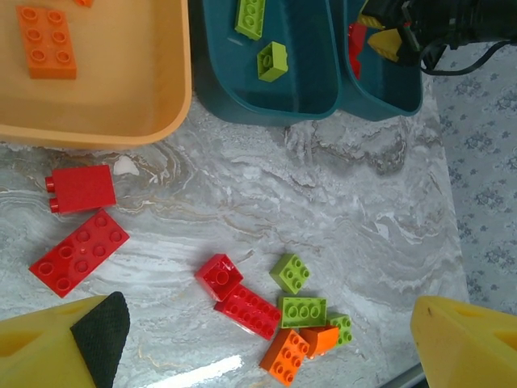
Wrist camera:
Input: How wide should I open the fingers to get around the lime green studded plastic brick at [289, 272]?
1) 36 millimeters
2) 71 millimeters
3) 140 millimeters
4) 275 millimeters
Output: 1)
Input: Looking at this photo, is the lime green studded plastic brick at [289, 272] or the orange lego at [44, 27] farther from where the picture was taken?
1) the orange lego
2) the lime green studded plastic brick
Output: 2)
